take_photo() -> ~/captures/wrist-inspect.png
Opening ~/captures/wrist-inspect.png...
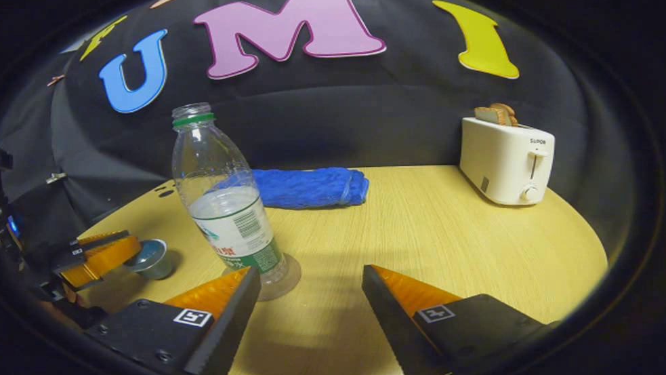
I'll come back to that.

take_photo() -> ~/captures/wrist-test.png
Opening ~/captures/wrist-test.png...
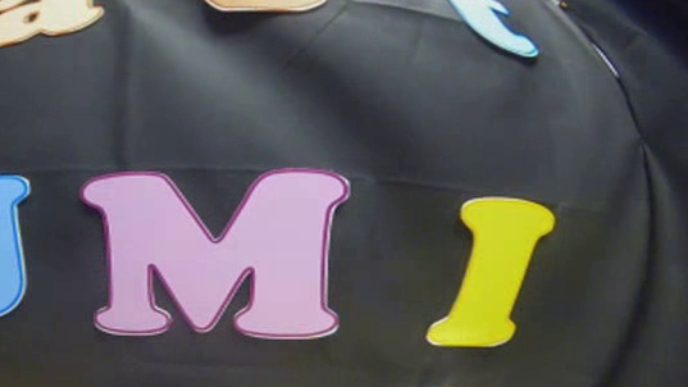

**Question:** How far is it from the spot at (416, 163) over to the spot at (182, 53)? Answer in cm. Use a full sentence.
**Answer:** From the spot at (416, 163) to the spot at (182, 53) it is 42.5 cm.

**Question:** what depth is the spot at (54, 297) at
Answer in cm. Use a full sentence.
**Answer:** In camera coordinates, the spot at (54, 297) has a depth of 49.9 cm.

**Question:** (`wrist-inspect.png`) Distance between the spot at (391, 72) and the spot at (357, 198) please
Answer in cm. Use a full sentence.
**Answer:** The spot at (391, 72) and the spot at (357, 198) are 33.2 cm apart.

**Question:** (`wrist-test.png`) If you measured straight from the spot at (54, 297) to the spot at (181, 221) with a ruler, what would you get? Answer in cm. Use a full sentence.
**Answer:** The distance separating the spot at (54, 297) and the spot at (181, 221) is roughly 28.2 cm.

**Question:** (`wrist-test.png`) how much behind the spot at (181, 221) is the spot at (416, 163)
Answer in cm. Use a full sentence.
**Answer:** Relative to the camera, the spot at (416, 163) is deeper than the spot at (181, 221) by 9.6 cm.

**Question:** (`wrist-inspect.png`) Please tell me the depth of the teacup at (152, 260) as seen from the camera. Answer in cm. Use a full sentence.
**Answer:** Relative to the camera, the teacup at (152, 260) sits at a depth of 16.3 cm.

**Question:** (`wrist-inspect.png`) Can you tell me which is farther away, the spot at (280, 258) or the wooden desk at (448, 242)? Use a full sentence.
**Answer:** Measured from the camera, the farther of the spot at (280, 258) and the wooden desk at (448, 242) is the wooden desk at (448, 242).

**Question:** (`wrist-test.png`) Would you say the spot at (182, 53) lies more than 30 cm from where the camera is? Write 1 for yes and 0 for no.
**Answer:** 1

